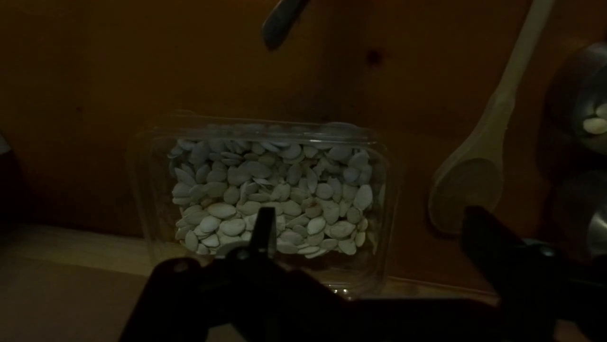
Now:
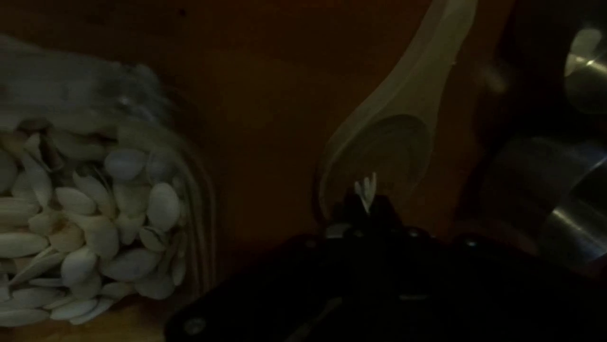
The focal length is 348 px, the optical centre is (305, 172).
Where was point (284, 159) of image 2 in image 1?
[421, 183]
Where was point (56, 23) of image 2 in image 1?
[323, 115]
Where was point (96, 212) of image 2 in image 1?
[331, 198]
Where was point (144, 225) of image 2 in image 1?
[351, 206]
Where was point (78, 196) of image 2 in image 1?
[327, 188]
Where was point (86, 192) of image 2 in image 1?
[331, 185]
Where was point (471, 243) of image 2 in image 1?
on the gripper
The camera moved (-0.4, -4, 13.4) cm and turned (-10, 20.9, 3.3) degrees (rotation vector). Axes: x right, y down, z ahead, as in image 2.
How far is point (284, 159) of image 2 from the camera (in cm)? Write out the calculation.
Same point in image 1: (421, 183)
Lens distortion: small
Without the rotation = (421, 183) rotated by (10, -20.9, -3.3) degrees = (289, 119)
Shift in y = 119 - 159 = -40 px
Pixels from centre = 119 - 172 = -53 px
Depth = (focal length * move down - pixels from centre * move ahead) / shift = (348 * (-4) - (-53) * 13.4) / (-40) = (-1392 - (-710.2)) / (-40) = -681.8 / (-40) = 17.0 cm
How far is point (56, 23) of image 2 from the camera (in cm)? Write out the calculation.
Same point in image 1: (323, 115)
Lens distortion: small
Without the rotation = (323, 115) rotated by (10, -20.9, -3.3) degrees = (184, 47)
Shift in x = 184 - 56 = 128 px
Pixels from centre = 184 - 305 = -121 px
Depth = (focal length * move right - pixels from centre * move ahead) / shift = (348 * (-0.4) - (-121) * 13.4) / 128 = (-139.2 - (-1621.4)) / 128 = 1482.2 / 128 = 11.6 cm
